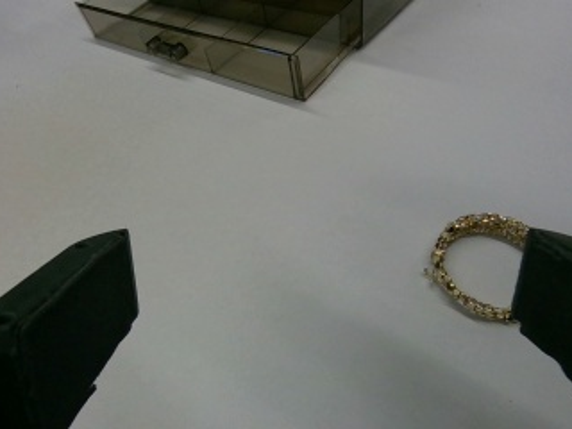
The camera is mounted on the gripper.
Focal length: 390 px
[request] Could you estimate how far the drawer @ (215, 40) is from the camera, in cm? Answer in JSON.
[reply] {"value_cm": 24.5}
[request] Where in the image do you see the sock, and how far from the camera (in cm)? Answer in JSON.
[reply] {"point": null, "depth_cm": null}
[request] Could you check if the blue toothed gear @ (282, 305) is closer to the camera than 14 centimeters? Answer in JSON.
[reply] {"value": null}
